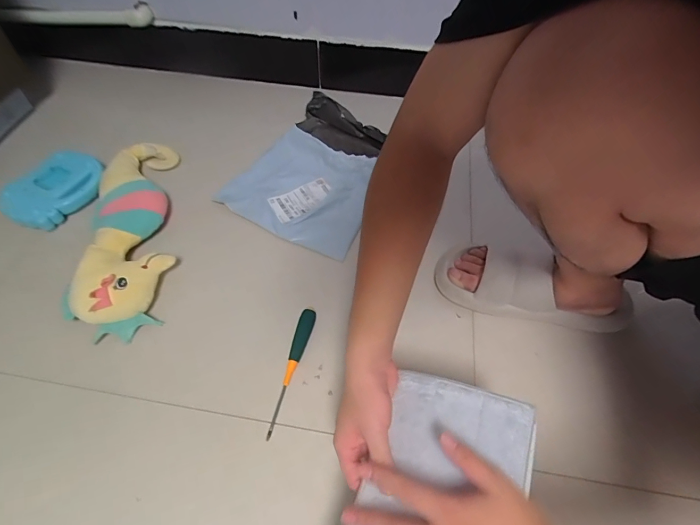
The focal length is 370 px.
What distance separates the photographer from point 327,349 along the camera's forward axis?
57.7 cm

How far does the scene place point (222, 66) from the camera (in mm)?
1145

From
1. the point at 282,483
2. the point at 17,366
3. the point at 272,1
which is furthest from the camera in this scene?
the point at 272,1

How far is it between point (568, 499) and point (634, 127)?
1.614 ft

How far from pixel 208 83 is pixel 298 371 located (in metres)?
0.845

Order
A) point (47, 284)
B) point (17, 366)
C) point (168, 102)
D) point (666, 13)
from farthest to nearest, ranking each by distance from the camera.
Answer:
point (168, 102) → point (47, 284) → point (17, 366) → point (666, 13)

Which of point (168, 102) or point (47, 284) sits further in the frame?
point (168, 102)

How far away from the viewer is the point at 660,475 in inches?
19.12

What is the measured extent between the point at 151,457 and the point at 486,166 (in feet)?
2.302

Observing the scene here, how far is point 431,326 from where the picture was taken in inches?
23.77

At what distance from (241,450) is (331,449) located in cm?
12.1

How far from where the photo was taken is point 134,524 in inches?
17.89

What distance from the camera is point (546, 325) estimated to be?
0.582 meters

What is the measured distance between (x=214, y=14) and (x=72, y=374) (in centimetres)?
81.8

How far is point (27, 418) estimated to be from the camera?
515 millimetres

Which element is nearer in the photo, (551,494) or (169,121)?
(551,494)

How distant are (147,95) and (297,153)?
545 mm

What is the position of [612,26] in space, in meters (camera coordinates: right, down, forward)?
(0.127, -0.114, 0.179)

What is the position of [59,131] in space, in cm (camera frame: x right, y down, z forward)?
(-76.7, -34.6, 98.1)

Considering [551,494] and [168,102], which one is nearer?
[551,494]

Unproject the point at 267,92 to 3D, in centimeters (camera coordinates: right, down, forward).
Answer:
(-23.2, -48.0, 104.7)

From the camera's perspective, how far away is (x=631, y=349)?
1.846 feet

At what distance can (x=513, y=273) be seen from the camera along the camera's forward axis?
56.3 centimetres
